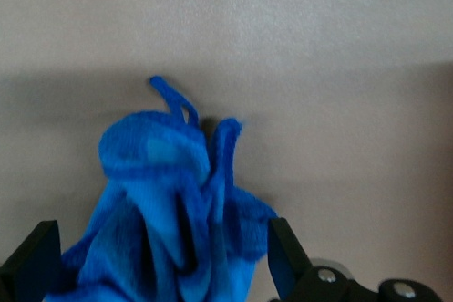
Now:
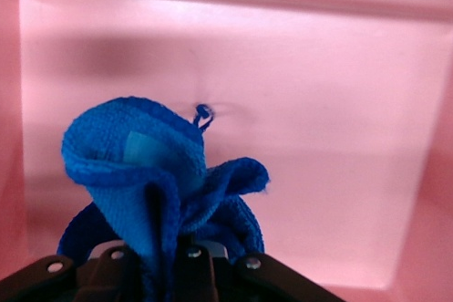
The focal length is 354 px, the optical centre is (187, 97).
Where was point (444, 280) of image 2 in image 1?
out of view
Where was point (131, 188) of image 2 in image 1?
moved
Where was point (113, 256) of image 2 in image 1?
on the gripper
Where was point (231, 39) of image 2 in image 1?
out of view
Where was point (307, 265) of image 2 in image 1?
out of view
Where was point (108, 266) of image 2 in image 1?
on the gripper
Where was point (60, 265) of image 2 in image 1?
on the gripper
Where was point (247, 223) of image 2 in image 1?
moved
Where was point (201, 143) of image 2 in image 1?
moved
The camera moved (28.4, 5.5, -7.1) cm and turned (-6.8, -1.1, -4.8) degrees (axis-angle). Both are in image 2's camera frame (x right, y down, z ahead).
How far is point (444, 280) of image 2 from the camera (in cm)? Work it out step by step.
In image 1: out of view, so can't triangulate
Depth by eye ≈ 23.7 cm
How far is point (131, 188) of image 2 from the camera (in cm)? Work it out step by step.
In image 1: it moved, so can't triangulate
Depth by eye ≈ 11.5 cm
